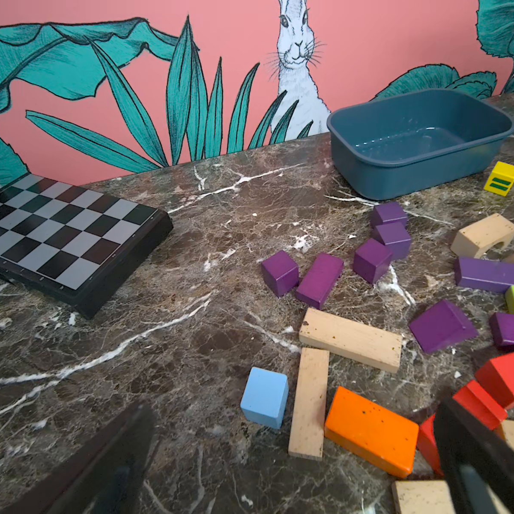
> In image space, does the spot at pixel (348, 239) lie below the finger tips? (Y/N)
N
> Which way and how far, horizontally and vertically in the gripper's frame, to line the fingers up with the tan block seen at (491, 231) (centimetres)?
right: 21.9 centimetres, down: 3.7 centimetres
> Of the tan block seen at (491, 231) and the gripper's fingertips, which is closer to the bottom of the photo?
the gripper's fingertips
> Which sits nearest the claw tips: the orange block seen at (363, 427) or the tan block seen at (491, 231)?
the orange block
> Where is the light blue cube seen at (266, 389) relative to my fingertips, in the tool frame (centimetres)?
left: 1.9 centimetres, down: 9.8 centimetres, forward: 8.7 centimetres
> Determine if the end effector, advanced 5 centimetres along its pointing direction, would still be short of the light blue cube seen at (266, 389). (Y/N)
Y
